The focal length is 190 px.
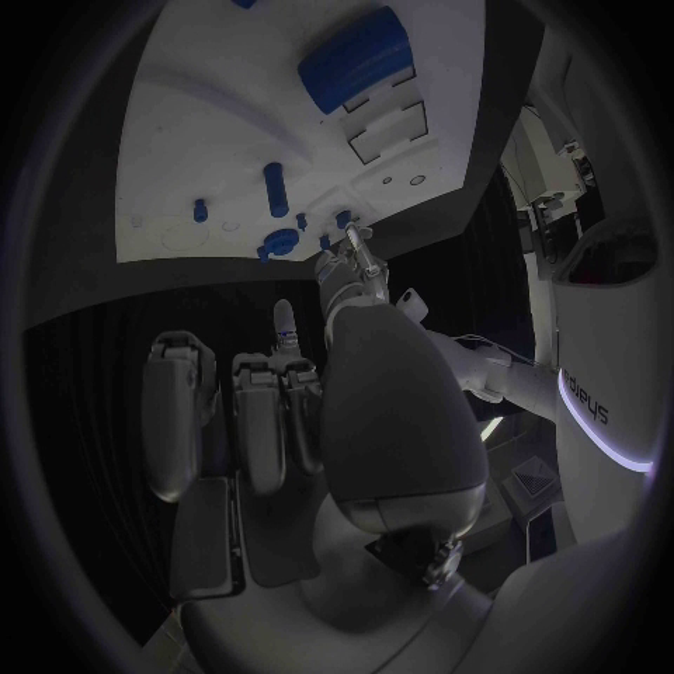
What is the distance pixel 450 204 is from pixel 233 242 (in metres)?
0.415

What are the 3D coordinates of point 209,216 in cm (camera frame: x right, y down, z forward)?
(-13.3, -10.2, 16.2)

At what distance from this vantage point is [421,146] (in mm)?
151

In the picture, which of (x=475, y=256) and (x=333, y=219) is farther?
(x=475, y=256)

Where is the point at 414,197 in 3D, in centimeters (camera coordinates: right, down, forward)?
(13.5, -18.4, 26.5)

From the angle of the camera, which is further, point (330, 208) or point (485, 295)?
point (485, 295)

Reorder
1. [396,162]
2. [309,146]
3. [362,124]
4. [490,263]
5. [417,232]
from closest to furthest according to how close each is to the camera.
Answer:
[362,124]
[309,146]
[396,162]
[417,232]
[490,263]

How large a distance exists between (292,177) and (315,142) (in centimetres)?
3.4

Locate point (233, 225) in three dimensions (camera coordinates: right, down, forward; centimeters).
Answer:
(-12.6, -11.2, 20.5)

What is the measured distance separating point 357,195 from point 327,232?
0.108 metres

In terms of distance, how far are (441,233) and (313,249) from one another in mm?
432

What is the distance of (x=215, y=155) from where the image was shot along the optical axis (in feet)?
0.314

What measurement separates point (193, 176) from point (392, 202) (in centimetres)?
27.8

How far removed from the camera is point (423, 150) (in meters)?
0.157

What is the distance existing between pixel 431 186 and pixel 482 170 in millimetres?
93

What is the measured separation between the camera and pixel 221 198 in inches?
5.64

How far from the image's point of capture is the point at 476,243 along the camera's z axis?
3.429 ft

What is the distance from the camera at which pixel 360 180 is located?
20.0cm

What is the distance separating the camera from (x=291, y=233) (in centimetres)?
28.0

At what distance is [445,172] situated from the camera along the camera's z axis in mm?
201

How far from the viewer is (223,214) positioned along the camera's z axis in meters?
0.170

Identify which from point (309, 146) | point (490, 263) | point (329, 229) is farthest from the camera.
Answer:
point (490, 263)

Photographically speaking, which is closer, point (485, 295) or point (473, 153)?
point (473, 153)
